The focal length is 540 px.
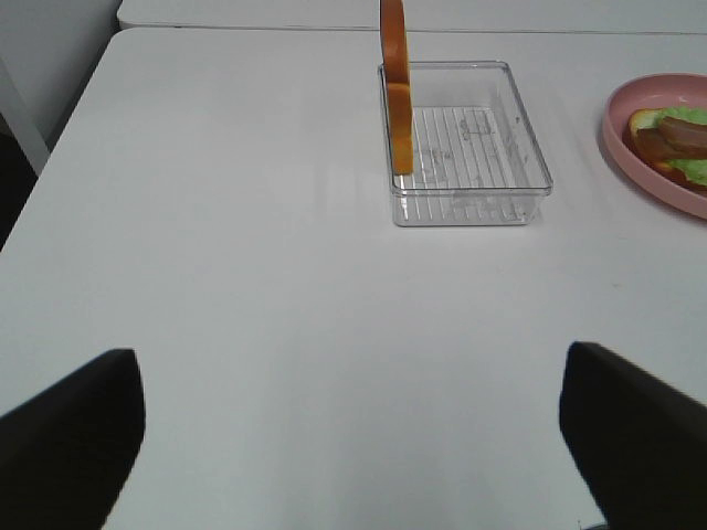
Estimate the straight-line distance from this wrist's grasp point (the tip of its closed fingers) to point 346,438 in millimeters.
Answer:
253

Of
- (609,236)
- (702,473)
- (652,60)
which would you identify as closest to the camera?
(702,473)

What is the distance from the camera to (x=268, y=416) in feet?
1.195

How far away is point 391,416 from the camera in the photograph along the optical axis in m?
0.365

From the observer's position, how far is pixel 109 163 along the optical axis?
0.526 m

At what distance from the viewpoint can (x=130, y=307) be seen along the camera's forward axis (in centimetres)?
42.0

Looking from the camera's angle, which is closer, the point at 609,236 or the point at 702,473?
the point at 702,473

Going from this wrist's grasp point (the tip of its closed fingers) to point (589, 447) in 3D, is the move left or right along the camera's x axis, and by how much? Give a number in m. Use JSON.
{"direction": "right", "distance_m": 0.047}

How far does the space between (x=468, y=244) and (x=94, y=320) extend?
0.995 ft

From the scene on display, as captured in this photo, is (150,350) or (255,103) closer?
(150,350)

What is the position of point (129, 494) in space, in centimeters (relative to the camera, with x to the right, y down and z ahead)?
(-13.3, 15.3, 33.2)

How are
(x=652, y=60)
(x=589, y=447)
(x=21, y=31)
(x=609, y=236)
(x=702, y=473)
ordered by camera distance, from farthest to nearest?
(x=652, y=60) → (x=21, y=31) → (x=609, y=236) → (x=589, y=447) → (x=702, y=473)

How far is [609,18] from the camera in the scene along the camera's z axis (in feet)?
2.362

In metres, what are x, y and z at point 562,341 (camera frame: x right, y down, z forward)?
(0.156, 0.074, 0.405)

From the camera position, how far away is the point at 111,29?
72.8 cm

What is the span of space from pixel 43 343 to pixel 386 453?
257 millimetres

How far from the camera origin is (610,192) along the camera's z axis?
20.02 inches

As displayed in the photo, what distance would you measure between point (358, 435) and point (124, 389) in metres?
0.270

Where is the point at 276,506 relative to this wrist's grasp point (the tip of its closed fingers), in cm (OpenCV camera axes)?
(-4.4, 12.7, 20.8)

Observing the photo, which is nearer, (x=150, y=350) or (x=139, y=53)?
(x=150, y=350)

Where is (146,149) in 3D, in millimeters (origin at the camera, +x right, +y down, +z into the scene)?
(-202, -90, 541)

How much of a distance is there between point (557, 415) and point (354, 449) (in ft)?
0.453

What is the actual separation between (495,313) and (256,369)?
0.184 m

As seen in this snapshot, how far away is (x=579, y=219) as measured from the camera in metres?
0.486

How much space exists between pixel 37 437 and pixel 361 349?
12.74 inches

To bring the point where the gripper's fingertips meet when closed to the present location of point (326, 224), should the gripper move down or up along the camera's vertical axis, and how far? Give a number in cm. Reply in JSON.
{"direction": "up", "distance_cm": 4.6}

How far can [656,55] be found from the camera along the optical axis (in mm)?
662
